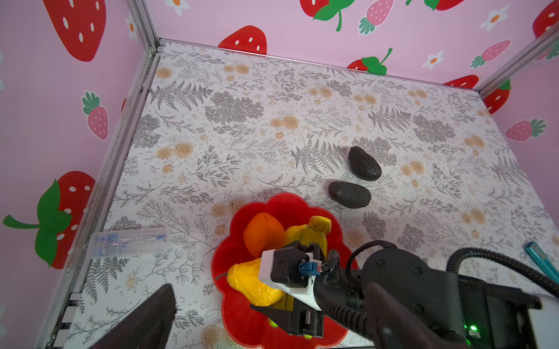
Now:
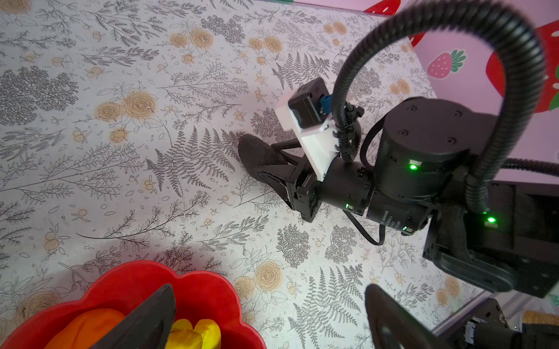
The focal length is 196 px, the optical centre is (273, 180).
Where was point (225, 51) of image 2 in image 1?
[339, 100]
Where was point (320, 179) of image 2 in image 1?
moved
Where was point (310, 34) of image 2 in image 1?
[397, 96]
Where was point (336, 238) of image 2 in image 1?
[407, 232]
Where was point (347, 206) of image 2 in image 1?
moved
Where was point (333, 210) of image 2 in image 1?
[406, 213]
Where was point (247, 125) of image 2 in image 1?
[349, 144]
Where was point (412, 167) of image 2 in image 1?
moved
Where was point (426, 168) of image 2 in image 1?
moved
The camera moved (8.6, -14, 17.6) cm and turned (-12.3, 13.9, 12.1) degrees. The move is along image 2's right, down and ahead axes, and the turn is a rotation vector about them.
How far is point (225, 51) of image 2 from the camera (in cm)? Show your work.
Match in image 1: (339, 100)
Lens distortion: small, but non-square pixels can throw off triangulation
Estimated depth ≈ 37.3 cm
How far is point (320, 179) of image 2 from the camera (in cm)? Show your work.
Match in image 1: it moved, so can't triangulate
Estimated depth ≈ 20.8 cm
